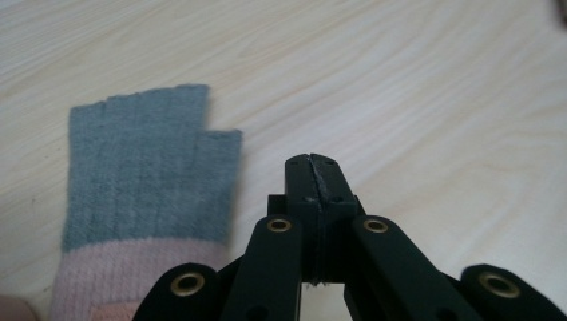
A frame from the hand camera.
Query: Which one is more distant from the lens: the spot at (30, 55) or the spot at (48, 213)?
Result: the spot at (30, 55)
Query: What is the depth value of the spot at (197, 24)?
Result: about 9.2 in
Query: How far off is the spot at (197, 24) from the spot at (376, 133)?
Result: about 6.5 in
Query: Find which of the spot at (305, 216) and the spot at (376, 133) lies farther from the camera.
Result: the spot at (376, 133)
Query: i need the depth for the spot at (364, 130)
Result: about 7.7 in
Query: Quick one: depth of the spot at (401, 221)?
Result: about 6.7 in
